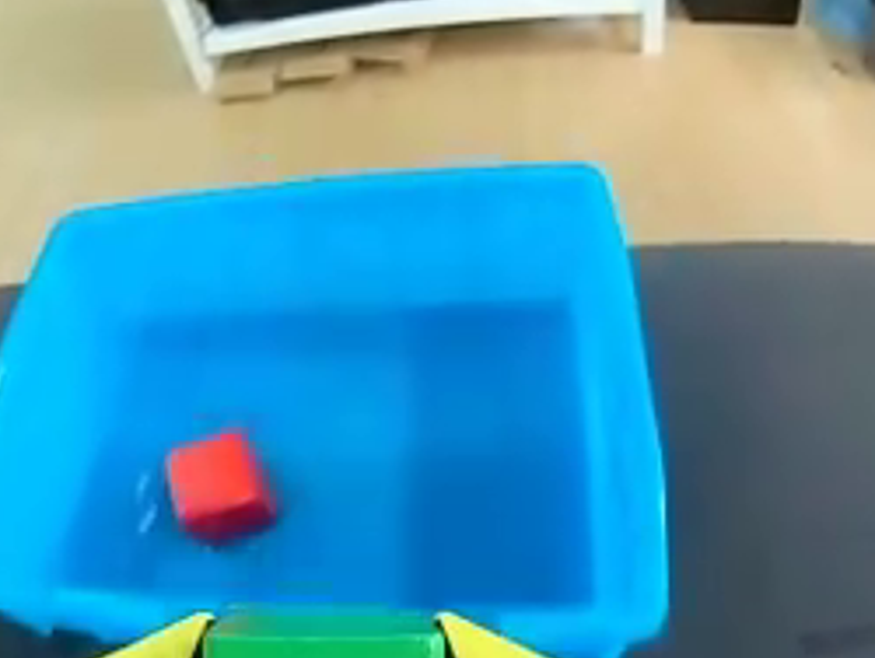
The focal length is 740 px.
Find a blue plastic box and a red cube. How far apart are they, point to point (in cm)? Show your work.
Blue plastic box: at (425, 348), depth ~ 30.7 cm
Red cube: at (222, 498), depth ~ 25.3 cm
Offset in the image plane ~ 9.3 cm
Depth offset = 30.7 - 25.3 = 5.4 cm
Distance = sqrt(offset in the image plane**2 + depth offset**2) = sqrt(9.3**2 + 5.4**2) = 10.8 cm
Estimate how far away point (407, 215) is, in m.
0.274
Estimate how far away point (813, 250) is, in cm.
29.8
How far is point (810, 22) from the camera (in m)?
1.512
